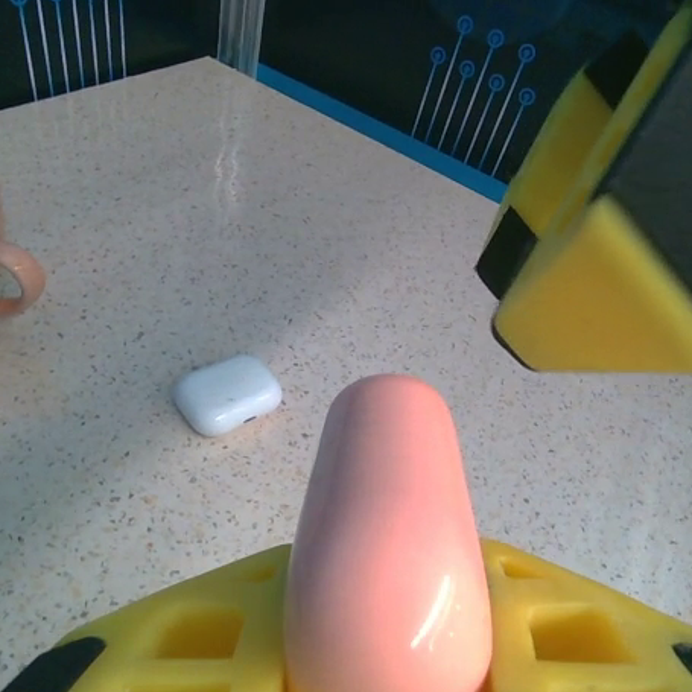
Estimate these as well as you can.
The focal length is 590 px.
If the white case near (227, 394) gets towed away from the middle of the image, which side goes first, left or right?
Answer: left
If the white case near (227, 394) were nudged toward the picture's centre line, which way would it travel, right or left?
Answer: right
